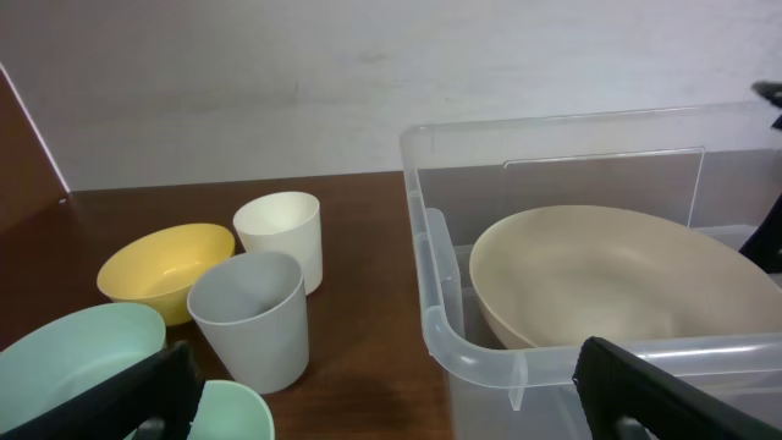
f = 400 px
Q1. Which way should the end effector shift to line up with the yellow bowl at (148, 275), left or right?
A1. Going by the photo, left.

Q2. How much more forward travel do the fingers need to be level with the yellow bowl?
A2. That'd be 0.261 m.

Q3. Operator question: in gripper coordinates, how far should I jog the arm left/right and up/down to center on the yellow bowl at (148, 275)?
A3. Move 0.247 m left and 0.152 m down.

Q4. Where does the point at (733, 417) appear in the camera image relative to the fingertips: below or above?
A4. The point at (733, 417) appears below the fingertips in the camera image.

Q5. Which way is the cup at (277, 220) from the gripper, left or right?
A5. I'd say left.

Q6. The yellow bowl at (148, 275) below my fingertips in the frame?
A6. No.

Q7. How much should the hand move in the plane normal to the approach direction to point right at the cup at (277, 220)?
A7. Go 0.109 m left and 0.094 m down.

